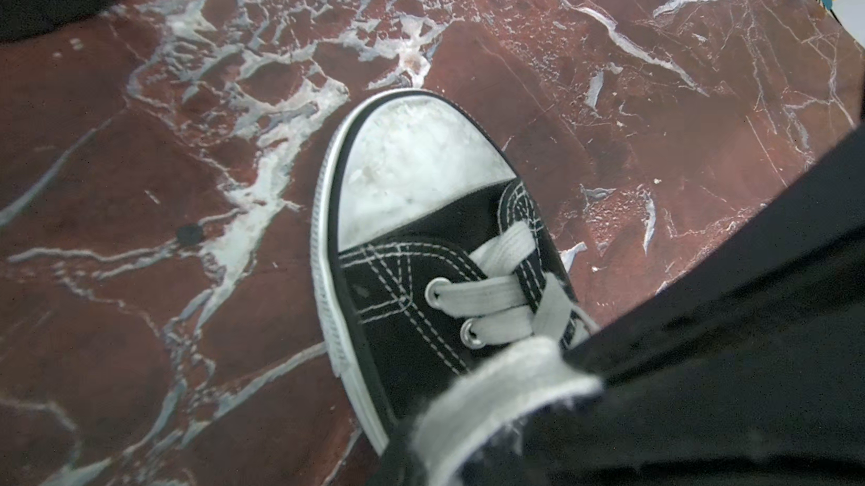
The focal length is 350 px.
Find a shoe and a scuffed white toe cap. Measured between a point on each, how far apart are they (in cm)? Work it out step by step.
Shoe: pixel (438, 271), depth ≈ 11.7 cm
Scuffed white toe cap: pixel (421, 157), depth ≈ 12.5 cm
Offset in the image plane ≈ 3.7 cm
Depth offset = 12.5 - 11.7 = 0.8 cm
Straight-line distance = sqrt(offset in the image plane^2 + depth offset^2) = sqrt(3.7^2 + 0.8^2) = 3.8 cm
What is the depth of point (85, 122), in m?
0.13
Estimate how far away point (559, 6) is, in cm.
24.8
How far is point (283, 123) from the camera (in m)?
0.16
